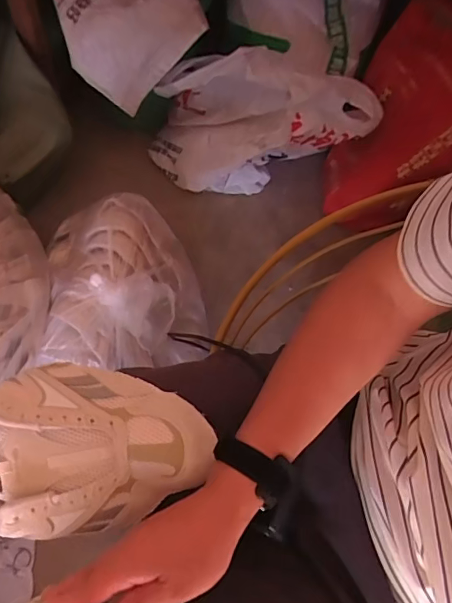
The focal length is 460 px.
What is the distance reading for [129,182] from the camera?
119.6 centimetres

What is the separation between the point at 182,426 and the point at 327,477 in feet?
0.501

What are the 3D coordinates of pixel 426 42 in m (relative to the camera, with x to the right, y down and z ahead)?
(0.350, -0.456, 0.890)

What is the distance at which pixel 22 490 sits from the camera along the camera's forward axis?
0.371 metres

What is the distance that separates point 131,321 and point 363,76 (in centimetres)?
69.8

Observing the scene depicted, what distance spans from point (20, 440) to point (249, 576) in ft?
0.799

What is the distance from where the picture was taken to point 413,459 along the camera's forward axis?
360mm

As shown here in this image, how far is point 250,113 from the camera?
107.2 cm

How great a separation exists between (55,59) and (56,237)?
0.404 m

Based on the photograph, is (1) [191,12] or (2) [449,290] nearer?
(2) [449,290]

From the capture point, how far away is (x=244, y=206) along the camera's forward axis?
1.214m

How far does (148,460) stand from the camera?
1.254 ft

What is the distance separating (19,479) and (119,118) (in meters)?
0.987

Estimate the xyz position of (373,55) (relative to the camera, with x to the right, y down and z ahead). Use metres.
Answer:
(0.283, -0.479, 0.968)

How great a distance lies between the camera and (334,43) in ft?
3.216

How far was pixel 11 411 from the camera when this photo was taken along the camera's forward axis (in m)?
0.374

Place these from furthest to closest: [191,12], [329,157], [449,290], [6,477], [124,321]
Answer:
[329,157] > [191,12] > [124,321] > [6,477] > [449,290]

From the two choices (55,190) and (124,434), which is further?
(55,190)

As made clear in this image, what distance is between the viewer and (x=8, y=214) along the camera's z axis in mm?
797

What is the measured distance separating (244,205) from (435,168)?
442 mm

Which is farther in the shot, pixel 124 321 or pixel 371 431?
pixel 124 321

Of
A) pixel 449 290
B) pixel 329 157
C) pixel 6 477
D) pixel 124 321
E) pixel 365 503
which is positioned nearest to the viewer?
pixel 449 290

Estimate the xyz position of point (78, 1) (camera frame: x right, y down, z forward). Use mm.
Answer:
(-301, -602, 943)
